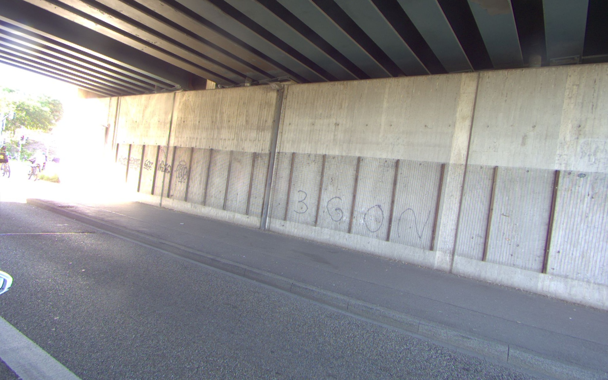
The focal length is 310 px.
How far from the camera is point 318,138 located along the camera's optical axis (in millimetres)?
9075

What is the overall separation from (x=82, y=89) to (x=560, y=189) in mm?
20506

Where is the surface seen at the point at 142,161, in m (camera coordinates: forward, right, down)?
(13.54, -7.08, -1.56)

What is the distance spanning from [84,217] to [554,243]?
1138cm

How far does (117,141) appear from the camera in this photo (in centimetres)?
1480

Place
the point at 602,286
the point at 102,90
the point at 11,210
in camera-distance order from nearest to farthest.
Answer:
the point at 602,286 → the point at 11,210 → the point at 102,90

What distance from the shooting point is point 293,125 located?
9589mm

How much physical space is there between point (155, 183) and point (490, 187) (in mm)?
12026

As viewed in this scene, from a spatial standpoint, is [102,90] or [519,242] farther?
[102,90]

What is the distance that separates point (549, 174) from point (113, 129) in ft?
55.1

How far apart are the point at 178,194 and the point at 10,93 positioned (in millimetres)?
79451

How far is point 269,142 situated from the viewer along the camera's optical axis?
10037mm

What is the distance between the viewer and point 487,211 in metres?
6.82

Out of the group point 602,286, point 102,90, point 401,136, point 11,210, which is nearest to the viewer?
point 602,286

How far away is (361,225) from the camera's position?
827 centimetres

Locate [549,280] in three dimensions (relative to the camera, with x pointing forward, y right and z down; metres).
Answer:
(6.20, 4.84, 1.56)

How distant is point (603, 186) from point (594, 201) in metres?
0.30

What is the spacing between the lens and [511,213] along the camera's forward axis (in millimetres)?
6580

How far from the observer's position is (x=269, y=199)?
9955 millimetres

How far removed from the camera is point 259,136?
33.6 feet

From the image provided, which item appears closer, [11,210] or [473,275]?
[473,275]

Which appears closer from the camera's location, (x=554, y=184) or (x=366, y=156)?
(x=554, y=184)

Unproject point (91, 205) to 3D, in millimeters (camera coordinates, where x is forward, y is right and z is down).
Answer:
(10969, -7529, 241)
